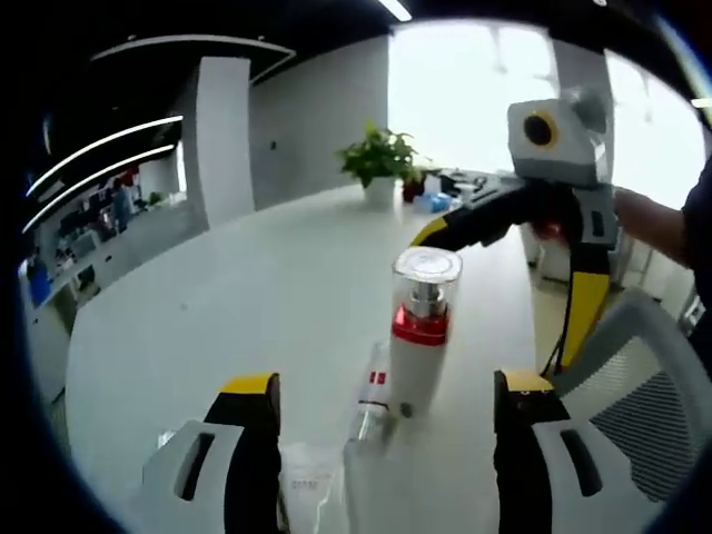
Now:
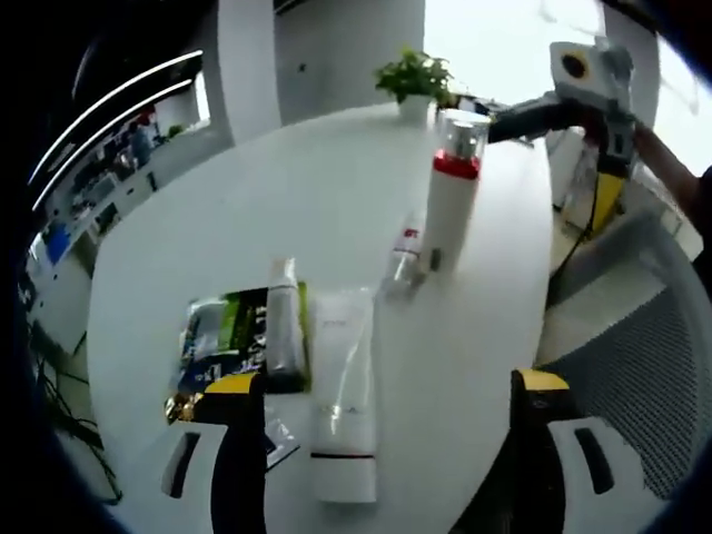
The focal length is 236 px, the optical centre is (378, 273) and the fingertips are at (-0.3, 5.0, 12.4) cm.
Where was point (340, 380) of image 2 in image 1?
out of view
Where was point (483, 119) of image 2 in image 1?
[449, 271]
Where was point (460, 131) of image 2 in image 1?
[425, 288]
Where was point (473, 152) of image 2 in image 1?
[440, 308]
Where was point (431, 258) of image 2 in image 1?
[401, 409]
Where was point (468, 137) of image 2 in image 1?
[435, 294]
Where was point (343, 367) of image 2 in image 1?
[315, 525]
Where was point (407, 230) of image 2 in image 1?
[373, 374]
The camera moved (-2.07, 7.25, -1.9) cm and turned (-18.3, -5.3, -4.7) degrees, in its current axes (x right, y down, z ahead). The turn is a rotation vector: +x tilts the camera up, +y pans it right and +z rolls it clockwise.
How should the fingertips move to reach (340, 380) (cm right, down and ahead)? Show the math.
Match in image 1: out of view, so can't triangulate
Estimated depth ≈ 15.2 cm
Right of the camera ≈ -2.7 cm
Down from the camera ≈ 7.4 cm
Offset = (right, down, depth) - fingertips = (-2.7, 7.4, 15.2) - (-0.3, 5.0, 12.4) = (-2.4, 2.4, 2.8) cm
Would closing now pinch that exact spot? no
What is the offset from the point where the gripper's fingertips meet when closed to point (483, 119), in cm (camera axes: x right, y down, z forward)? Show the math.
Match in image 1: (449, 271)
Lens distortion: too large to triangulate
Estimated depth ≈ 13.7 cm
Right of the camera ≈ 7.9 cm
Down from the camera ≈ -11.6 cm
Offset = (right, down, depth) - fingertips = (7.9, -11.6, 13.7) - (-0.3, 5.0, 12.4) = (8.2, -16.6, 1.3) cm
Would closing now pinch that exact spot? no
